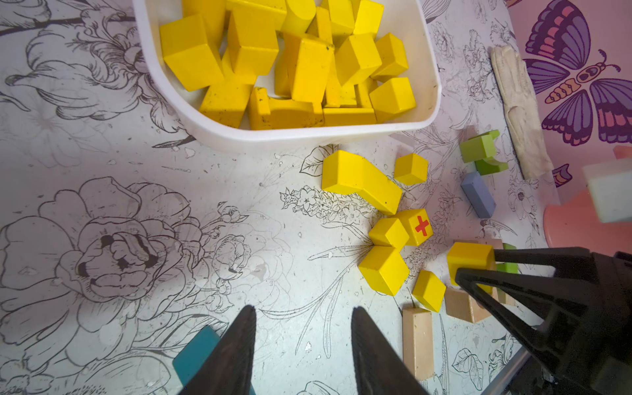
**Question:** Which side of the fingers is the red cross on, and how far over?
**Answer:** About 12.7 centimetres to the right.

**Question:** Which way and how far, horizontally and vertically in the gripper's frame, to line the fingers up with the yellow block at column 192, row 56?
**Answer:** The gripper should go 7.4 centimetres to the left and 9.8 centimetres up.

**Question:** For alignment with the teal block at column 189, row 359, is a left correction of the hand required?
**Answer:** yes

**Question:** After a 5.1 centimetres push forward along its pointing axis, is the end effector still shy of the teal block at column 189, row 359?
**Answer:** no

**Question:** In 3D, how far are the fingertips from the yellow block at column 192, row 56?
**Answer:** Approximately 16.1 centimetres.

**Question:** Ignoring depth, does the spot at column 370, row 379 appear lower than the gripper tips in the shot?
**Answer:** Yes.

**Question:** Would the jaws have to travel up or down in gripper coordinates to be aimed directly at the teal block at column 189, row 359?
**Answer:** To aim directly at the teal block at column 189, row 359, the end effector must shift, in its own frame, down.

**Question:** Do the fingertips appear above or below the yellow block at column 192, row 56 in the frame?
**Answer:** The fingertips appear below the yellow block at column 192, row 56 in the frame.

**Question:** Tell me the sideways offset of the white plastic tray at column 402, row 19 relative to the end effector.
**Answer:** Should be 10.3 centimetres to the right.

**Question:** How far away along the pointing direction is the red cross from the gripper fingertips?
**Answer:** Something like 13.4 centimetres.

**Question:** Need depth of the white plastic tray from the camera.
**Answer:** 23.4 centimetres or so.

